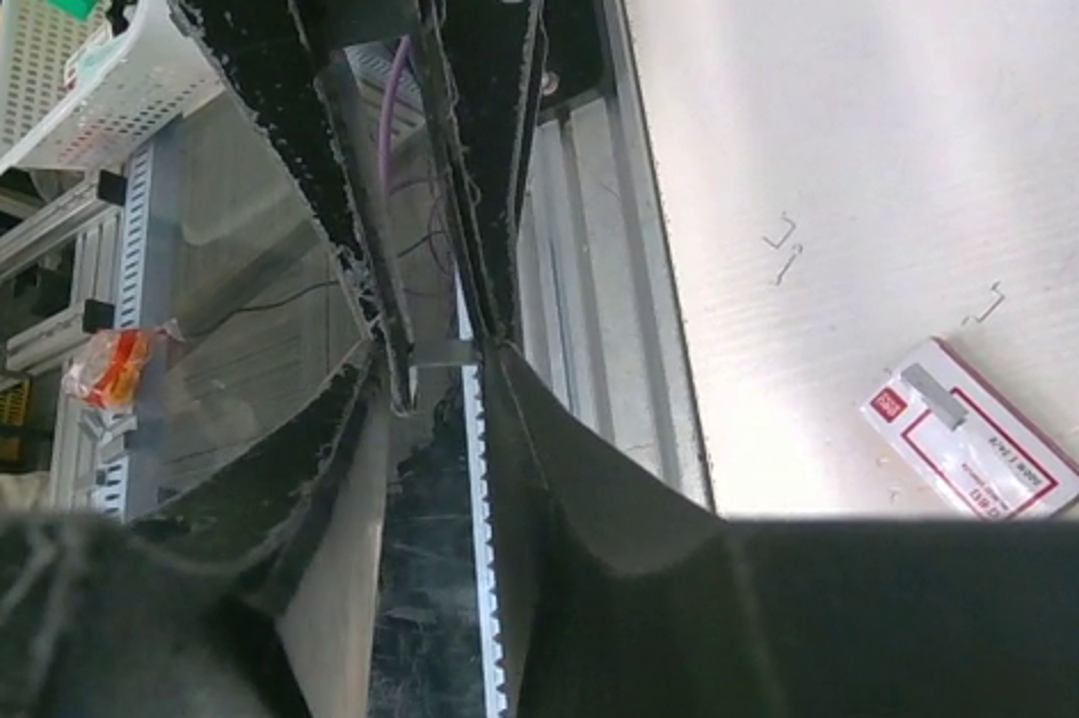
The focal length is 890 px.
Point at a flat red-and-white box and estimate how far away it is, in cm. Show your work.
Position in the image: (972, 431)
Opposite edges: (936, 491), (1014, 407)
Span in the image = √((1014 − 936)² + (491 − 407)²) = 115 px
True span ≈ 3.9 cm
Depth = focal length × true span / span in the image = 890 × 3.9 / 115 = 30.2 cm
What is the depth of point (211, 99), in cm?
75.5
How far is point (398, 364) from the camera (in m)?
0.16
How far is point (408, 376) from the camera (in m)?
0.16
